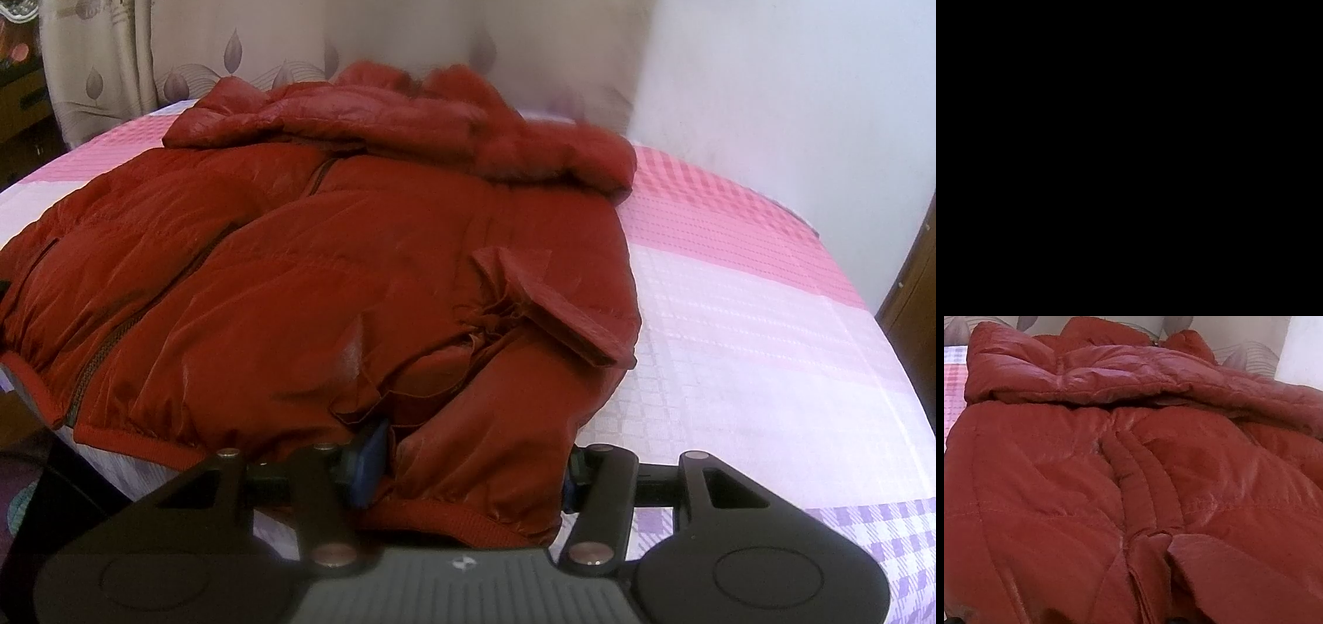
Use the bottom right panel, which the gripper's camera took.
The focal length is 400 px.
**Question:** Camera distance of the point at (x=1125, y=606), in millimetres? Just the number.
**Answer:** 142

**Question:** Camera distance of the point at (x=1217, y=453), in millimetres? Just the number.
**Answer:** 259

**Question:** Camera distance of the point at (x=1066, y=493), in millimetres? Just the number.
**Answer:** 210

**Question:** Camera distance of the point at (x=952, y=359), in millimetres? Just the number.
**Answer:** 547

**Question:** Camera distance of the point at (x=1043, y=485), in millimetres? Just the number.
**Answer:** 213

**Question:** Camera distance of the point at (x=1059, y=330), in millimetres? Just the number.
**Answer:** 647

